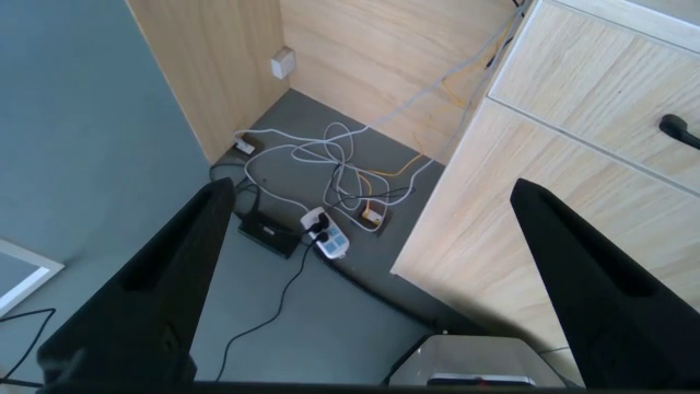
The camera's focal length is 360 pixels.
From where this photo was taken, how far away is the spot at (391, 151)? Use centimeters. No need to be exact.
About 125 centimeters.
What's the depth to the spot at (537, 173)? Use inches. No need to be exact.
Around 19 inches.
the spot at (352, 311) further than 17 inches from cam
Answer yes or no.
Yes.
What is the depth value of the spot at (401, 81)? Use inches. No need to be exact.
It's 42 inches away.
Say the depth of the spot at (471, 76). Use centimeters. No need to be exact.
That's 94 centimeters.
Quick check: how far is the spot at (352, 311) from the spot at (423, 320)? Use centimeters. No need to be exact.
20 centimeters
